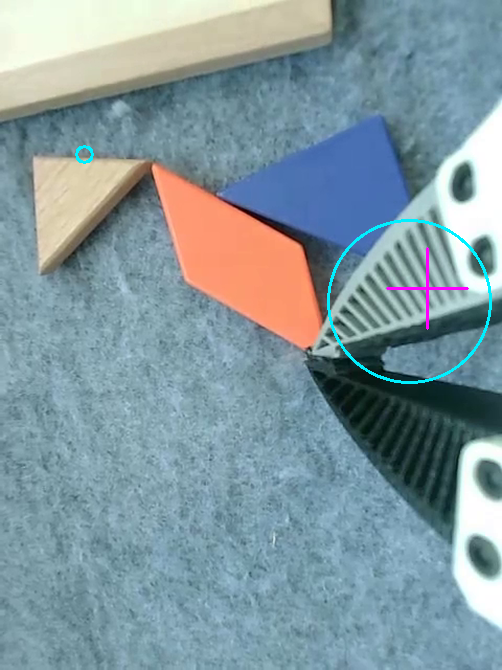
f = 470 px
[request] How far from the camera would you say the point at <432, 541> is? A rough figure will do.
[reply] 15 cm.
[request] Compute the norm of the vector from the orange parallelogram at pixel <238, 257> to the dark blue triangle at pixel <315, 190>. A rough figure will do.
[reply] 3 cm.
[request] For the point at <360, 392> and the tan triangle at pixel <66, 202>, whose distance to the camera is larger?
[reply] The tan triangle at pixel <66, 202>.
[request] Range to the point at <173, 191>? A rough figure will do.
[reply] 13 cm.
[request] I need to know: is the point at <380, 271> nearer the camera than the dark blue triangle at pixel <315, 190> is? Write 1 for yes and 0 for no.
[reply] 1
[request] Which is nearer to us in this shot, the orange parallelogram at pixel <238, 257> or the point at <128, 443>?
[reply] The orange parallelogram at pixel <238, 257>.
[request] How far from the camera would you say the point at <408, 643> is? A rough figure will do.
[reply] 16 cm.
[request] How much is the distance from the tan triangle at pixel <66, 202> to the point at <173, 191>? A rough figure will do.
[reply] 3 cm.
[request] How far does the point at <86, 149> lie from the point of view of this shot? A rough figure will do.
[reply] 14 cm.
